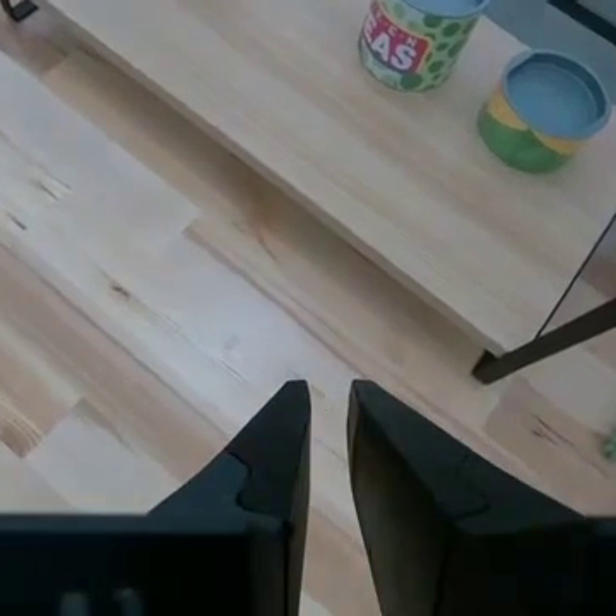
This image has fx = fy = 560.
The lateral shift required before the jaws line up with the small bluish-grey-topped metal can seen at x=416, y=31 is 70 mm to the right.
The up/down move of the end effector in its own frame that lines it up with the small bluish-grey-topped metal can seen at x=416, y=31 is 94 mm up.
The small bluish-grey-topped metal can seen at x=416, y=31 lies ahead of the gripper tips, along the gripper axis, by 258 mm.
